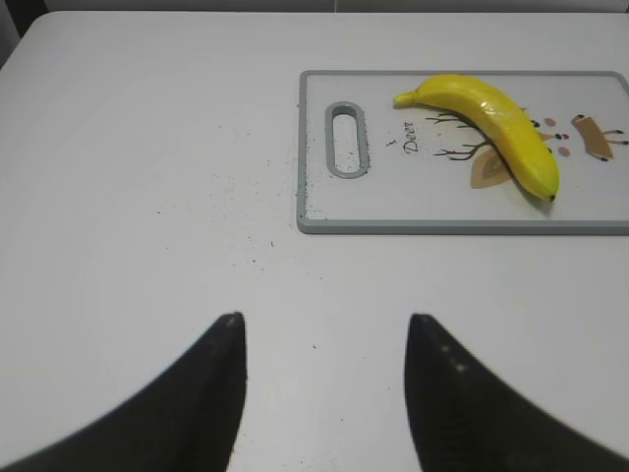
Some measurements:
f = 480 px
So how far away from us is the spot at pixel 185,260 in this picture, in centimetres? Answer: 39.7 centimetres
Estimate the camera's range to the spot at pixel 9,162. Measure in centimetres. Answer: 46.9 centimetres
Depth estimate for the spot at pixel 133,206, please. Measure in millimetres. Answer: 433 millimetres
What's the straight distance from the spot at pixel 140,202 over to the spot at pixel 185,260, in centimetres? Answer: 8.1 centimetres
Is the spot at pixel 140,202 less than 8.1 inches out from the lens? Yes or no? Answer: no
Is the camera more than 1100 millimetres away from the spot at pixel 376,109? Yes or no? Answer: no
